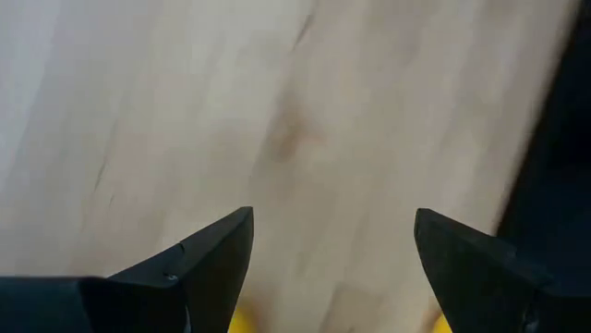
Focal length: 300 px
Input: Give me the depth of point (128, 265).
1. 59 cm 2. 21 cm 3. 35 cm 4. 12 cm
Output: 2
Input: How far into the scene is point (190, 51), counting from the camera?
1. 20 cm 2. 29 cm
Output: 1
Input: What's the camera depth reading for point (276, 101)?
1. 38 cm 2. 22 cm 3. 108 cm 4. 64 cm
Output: 2
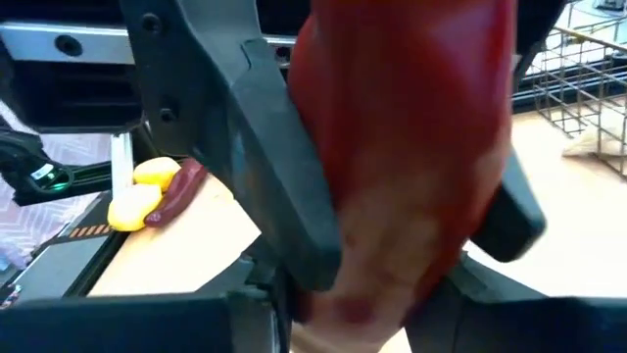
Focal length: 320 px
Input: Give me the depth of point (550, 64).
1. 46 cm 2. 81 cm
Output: 1
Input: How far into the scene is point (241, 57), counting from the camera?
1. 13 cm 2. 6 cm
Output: 2
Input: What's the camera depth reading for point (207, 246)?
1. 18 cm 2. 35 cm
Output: 2
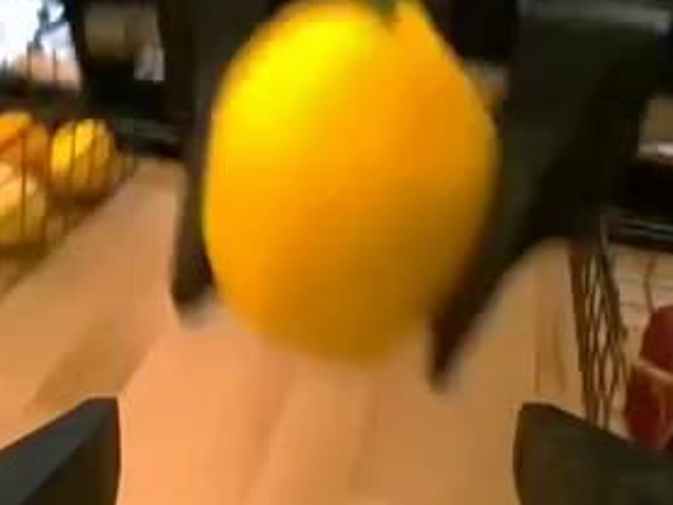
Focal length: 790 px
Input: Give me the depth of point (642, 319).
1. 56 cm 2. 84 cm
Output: 1
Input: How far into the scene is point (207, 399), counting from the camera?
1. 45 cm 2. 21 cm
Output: 1
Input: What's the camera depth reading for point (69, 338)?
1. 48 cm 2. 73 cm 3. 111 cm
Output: 1
